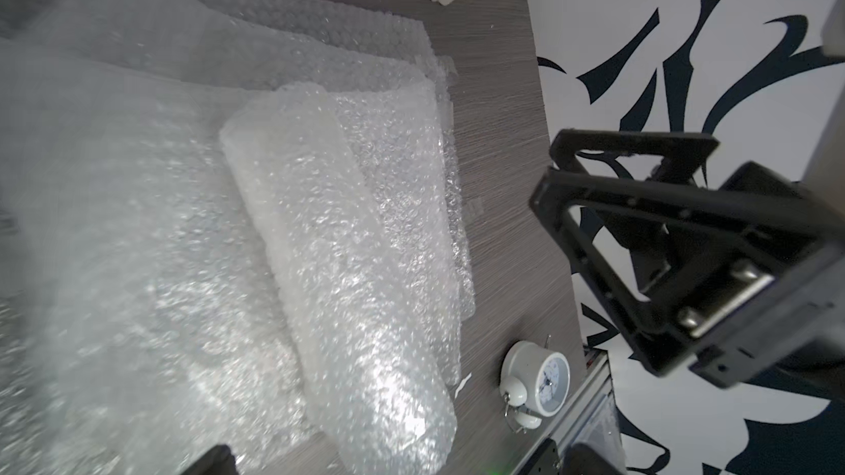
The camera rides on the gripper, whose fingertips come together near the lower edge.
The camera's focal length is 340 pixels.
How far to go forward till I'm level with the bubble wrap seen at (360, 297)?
0.126 m
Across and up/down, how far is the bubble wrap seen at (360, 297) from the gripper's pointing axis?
0.021 m left; 0.024 m down
